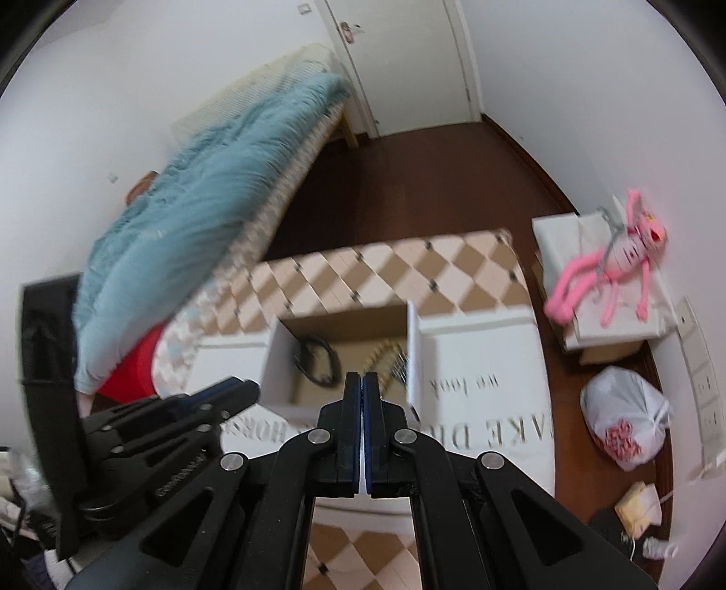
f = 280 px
Q1. What depth would a depth sensor at the camera report for the surface at (x=344, y=73), in meters? Roughly is fine. Answer in a sentence.
A1. The distance from the camera to the surface at (x=344, y=73) is 1.5 m.

Q2. How far back from the lens is the surface at (x=427, y=245), in meters? Roughly is fine. Answer in a sentence.
A2. The surface at (x=427, y=245) lies at roughly 0.5 m from the camera.

Q3. Check which of the surface at (x=351, y=542) and the surface at (x=421, y=112) is farther from the camera. Answer in a sentence.
A3. Between the surface at (x=351, y=542) and the surface at (x=421, y=112), the one lying at greater depth is the surface at (x=421, y=112).

Q4. what is distance of the surface at (x=252, y=96) to the camera
[meters] Roughly is fine. Answer in a sentence.
A4. From where the picture was taken, the surface at (x=252, y=96) is about 1.6 m away.

Q5. Tell me how far into the scene the surface at (x=331, y=98) sits, measured from the camera. [meters] Roughly is fine. Answer in a sentence.
A5. The surface at (x=331, y=98) is at a depth of 1.3 m.

